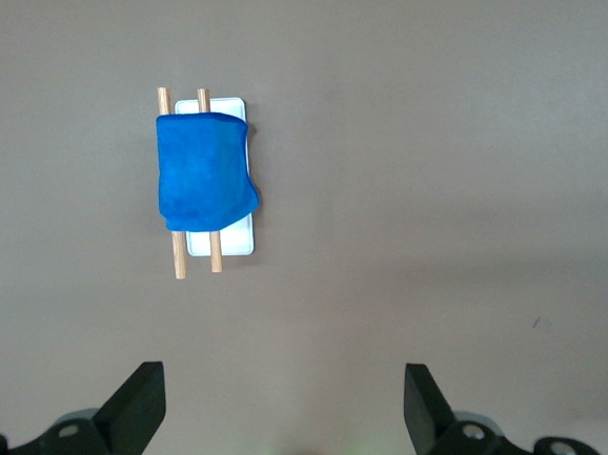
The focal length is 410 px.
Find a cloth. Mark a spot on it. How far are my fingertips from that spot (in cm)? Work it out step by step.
Where the fingertips would meet: pixel (284, 388), depth ≈ 16.4 cm
Cloth: pixel (207, 193), depth ≈ 52.3 cm
Ahead = object depth - fingertip depth = 52.3 - 16.4 = 35.9 cm
Right of the fingertips ≈ -12.1 cm
Down from the fingertips ≈ -11.5 cm
Distance = √(ahead² + right² + down²) = √(35.9² + (-12.1)² + (-11.5)²) = 39.6 cm
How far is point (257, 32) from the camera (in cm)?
60.0
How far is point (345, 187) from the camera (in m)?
0.630
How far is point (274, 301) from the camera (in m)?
0.669
